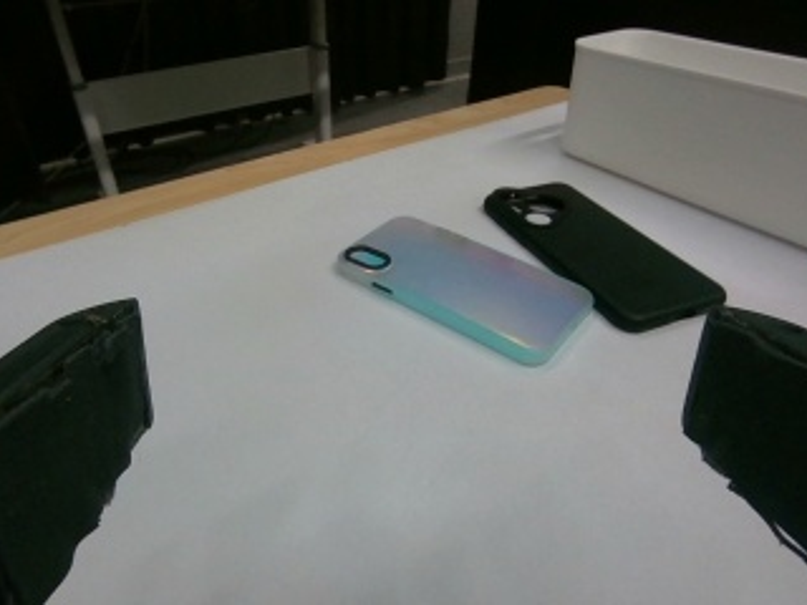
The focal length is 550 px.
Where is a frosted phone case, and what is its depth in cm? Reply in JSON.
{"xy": [500, 301], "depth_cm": 31.2}
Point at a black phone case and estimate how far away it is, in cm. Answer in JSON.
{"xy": [649, 288], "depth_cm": 32.1}
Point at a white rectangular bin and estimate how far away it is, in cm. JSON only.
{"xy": [752, 132], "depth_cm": 36.3}
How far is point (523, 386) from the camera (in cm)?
27.3
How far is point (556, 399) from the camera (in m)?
0.266
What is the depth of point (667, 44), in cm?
47.2
